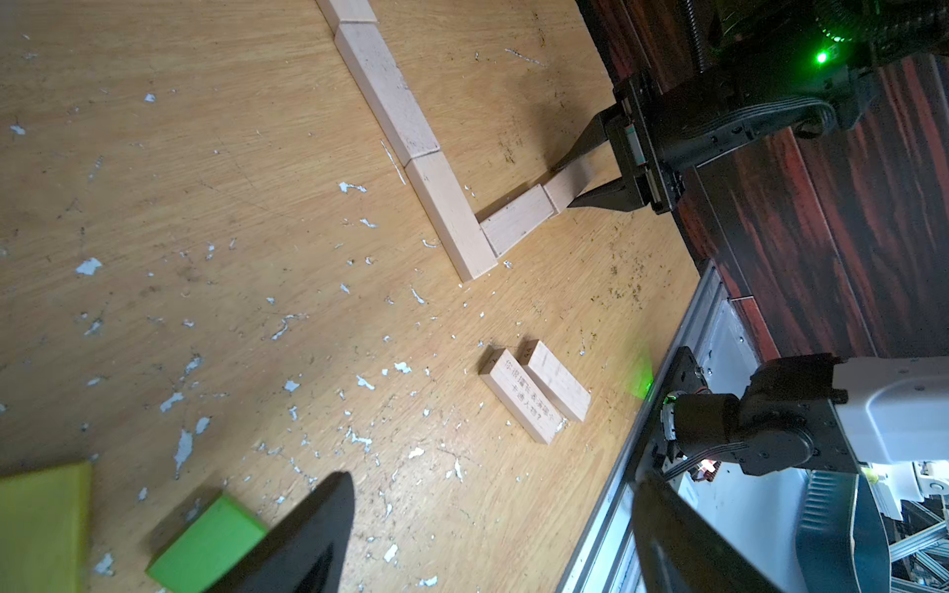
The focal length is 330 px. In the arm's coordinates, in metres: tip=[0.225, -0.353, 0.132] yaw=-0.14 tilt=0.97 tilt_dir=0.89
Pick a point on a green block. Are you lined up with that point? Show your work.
Green block: at (225, 532)
Going straight down, the gripper lands at: (355, 453)
Offset right in the picture ≈ -0.054 m
Offset up in the picture ≈ -0.024 m
Picture right, in the arm's axes = (cos(yaw), sin(yaw)) = (cos(-0.14), sin(-0.14)) = (0.990, -0.140)
Picture up, in the arm's axes = (-sin(yaw), cos(yaw)) = (0.140, 0.990)
Move = offset right × picture right + offset up × picture up = -0.054 × (0.990, -0.140) + (-0.024) × (0.140, 0.990) = (-0.057, -0.016) m
Target = tip + move = (0.225, -0.353) + (-0.057, -0.016) = (0.168, -0.369) m
Distance to move = √((-0.057)² + (-0.016)²) = 0.059 m
Lined up (within 0.02 m)? 0.059 ≥ 0.02, so no
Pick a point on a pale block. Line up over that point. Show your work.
Pale block: at (505, 377)
Going straight down, the gripper lands at: (355, 453)
Offset right in the picture ≈ 0.097 m
Offset up in the picture ≈ 0.044 m
Picture right, in the arm's axes = (cos(yaw), sin(yaw)) = (cos(-0.14), sin(-0.14)) = (0.990, -0.140)
Picture up, in the arm's axes = (-sin(yaw), cos(yaw)) = (0.140, 0.990)
Move = offset right × picture right + offset up × picture up = 0.097 × (0.990, -0.140) + 0.044 × (0.140, 0.990) = (0.102, 0.030) m
Target = tip + move = (0.225, -0.353) + (0.102, 0.030) = (0.327, -0.323) m
Distance to move = √(0.102² + 0.030²) = 0.106 m
Lined up to begin with (within 0.02 m)? 0.106 ≥ 0.02, so no
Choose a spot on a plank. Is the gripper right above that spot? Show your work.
Plank: at (370, 63)
Going straight down, the gripper lands at: (355, 453)
Offset right in the picture ≈ -0.025 m, after correcting for the viewing angle (in raw pixels, the point is right of the landing spot)
Offset up in the picture ≈ 0.231 m
Picture right, in the arm's axes = (cos(yaw), sin(yaw)) = (cos(-0.14), sin(-0.14)) = (0.990, -0.140)
Picture up, in the arm's axes = (-sin(yaw), cos(yaw)) = (0.140, 0.990)
Move = offset right × picture right + offset up × picture up = -0.025 × (0.990, -0.140) + 0.231 × (0.140, 0.990) = (0.008, 0.232) m
Target = tip + move = (0.225, -0.353) + (0.008, 0.232) = (0.233, -0.121) m
Distance to move = √(0.008² + 0.232²) = 0.232 m
Lined up (within 0.02 m)? 0.232 ≥ 0.02, so no
